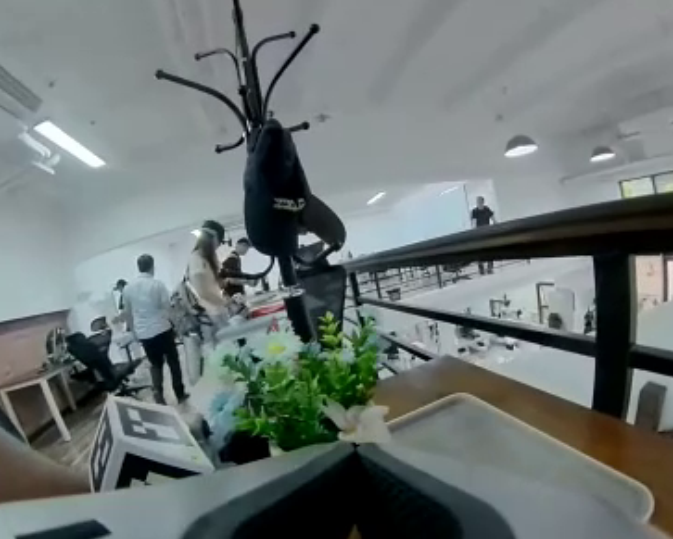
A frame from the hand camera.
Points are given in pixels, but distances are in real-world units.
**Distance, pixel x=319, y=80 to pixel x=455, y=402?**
approx 4.073 metres

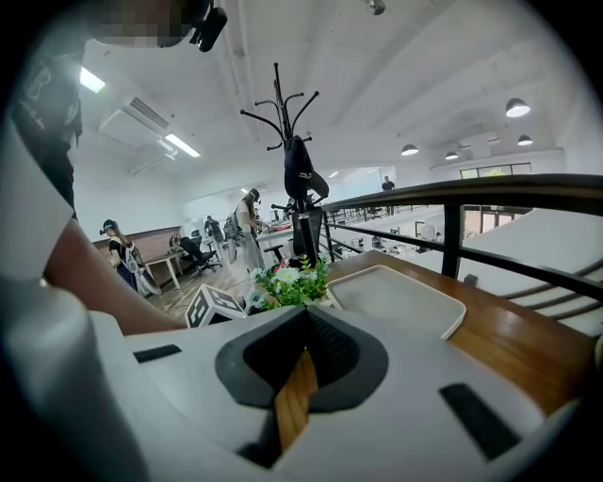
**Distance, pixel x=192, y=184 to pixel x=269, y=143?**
approx 2.677 metres

